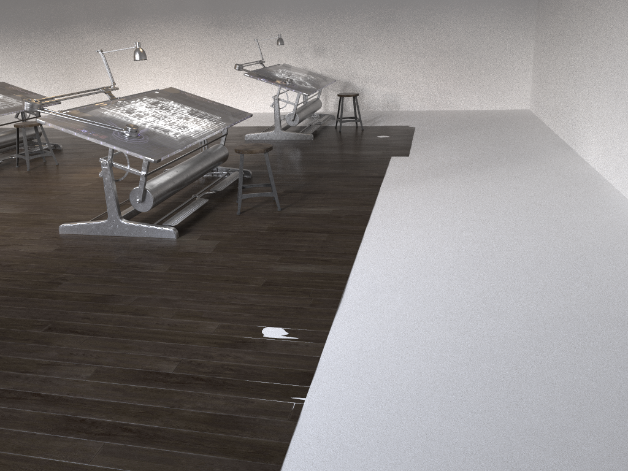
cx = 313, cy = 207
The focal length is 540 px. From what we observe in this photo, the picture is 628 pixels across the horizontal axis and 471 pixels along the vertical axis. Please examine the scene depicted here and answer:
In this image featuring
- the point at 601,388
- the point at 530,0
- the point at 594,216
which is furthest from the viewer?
the point at 530,0

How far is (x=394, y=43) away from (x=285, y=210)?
5785mm

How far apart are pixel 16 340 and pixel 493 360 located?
7.51 ft

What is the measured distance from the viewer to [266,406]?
215cm

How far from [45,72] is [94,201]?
285 inches

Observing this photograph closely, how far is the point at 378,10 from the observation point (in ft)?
30.1

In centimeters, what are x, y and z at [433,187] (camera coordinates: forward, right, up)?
(497, 109, 18)

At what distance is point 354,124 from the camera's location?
841 centimetres

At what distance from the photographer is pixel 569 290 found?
2964 millimetres

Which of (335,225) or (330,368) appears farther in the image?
(335,225)

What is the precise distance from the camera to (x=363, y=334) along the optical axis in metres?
2.63

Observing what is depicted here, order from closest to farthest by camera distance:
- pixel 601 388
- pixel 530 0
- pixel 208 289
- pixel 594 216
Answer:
pixel 601 388, pixel 208 289, pixel 594 216, pixel 530 0

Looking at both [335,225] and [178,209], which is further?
[178,209]

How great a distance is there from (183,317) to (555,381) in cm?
180

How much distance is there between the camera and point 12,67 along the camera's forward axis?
36.0 ft

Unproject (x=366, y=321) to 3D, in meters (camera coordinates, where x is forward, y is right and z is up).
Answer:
(2.74, 0.26, -0.58)

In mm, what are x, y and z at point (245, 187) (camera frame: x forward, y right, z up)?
(4726, -595, 172)

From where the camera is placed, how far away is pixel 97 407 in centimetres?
218

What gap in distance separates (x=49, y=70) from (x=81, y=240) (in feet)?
27.0

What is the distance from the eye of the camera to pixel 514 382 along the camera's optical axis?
87.5 inches

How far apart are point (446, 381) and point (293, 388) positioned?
63 cm

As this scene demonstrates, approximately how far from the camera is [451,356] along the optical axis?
2.42 meters

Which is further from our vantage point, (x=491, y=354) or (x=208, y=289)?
(x=208, y=289)
